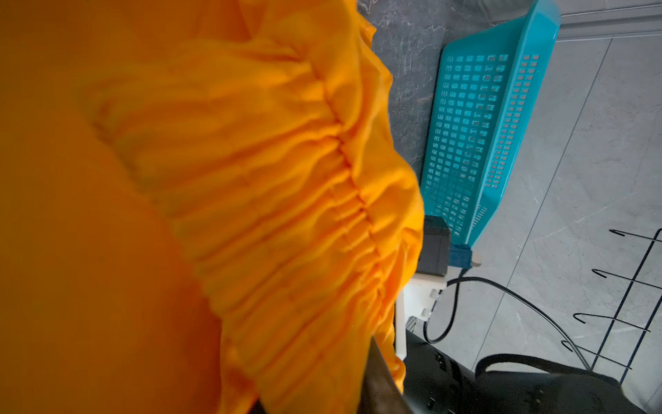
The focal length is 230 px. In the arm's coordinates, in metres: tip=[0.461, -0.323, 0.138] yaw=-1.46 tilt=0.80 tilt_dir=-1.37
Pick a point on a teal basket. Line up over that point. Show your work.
Teal basket: at (493, 66)
Going straight down, the gripper lands at: (210, 224)
Offset right in the image ≈ 0.316 m
Offset up in the image ≈ 0.113 m
Image right, in the arm's axes = (cos(yaw), sin(yaw)) = (cos(-1.46), sin(-1.46)) = (0.111, -0.994)
Image up, in the arm's axes = (-sin(yaw), cos(yaw)) = (0.994, 0.111)
Move = offset right * image right + offset up * image up = 0.316 * (0.111, -0.994) + 0.113 * (0.994, 0.111) = (0.147, -0.302) m
New position = tip + move = (0.461, -0.323) + (0.147, -0.302) = (0.608, -0.625) m
Length of the move = sqrt(0.147^2 + (-0.302)^2) = 0.336 m
Lined up to begin with (within 0.02 m)? 0.336 >= 0.02, so no
